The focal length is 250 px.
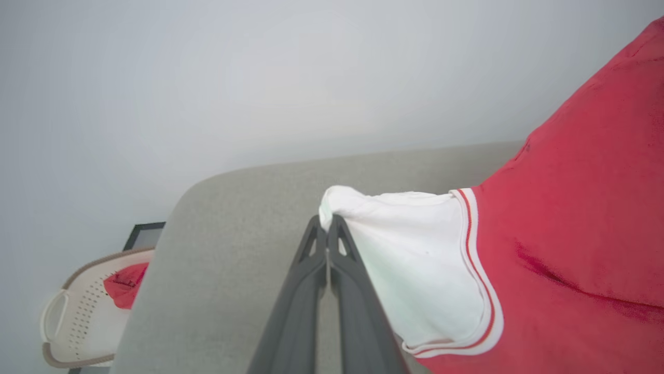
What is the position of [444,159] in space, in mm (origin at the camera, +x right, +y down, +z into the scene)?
(186, -64, 424)

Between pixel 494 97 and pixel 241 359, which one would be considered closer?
pixel 241 359

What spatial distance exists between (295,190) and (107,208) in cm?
69.9

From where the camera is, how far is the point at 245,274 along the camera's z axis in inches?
12.57

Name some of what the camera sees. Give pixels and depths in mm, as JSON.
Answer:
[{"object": "small plain red cloth", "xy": [127, 283], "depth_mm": 610}, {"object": "cream laundry basket", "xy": [78, 322], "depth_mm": 589}, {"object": "pale wall", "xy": [208, 78], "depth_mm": 492}]

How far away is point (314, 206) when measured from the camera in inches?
14.81

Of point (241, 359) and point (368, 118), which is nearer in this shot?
point (241, 359)

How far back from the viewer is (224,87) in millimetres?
509

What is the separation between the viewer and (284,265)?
0.318 m

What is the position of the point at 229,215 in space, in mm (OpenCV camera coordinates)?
(-160, 27, 392)

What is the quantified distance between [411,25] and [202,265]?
1.706 feet

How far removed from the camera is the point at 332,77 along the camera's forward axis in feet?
1.663

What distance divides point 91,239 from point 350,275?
914mm

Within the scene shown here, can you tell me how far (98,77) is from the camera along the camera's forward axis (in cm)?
47.1

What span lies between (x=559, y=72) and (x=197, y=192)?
0.783m

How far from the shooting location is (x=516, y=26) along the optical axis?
456 millimetres

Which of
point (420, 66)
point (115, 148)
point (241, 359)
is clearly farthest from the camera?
point (115, 148)

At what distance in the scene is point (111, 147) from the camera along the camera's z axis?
0.599 m
